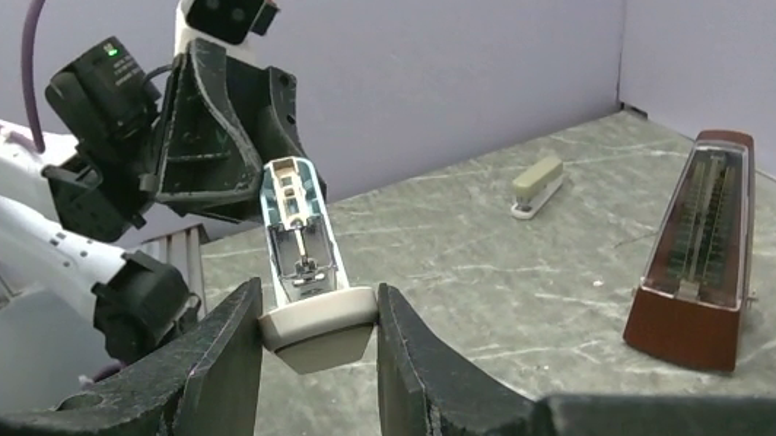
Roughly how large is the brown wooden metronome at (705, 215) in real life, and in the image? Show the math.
Real span ~ 21.2 cm
Edge pixels: (676, 363), (723, 130)
Apparent span = sqrt((723 - 676)**2 + (363 - 130)**2) = 238 px
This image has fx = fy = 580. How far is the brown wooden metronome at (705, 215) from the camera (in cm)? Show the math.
Depth = focal length * real span / apparent span = 580 * 21.2 / 238 = 51.7 cm
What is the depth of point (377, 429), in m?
0.536
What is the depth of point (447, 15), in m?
0.818
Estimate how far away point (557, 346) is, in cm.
57.2
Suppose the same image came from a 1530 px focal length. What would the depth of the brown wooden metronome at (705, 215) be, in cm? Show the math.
Depth = focal length * real span / apparent span = 1530 * 21.2 / 238 = 136.3 cm
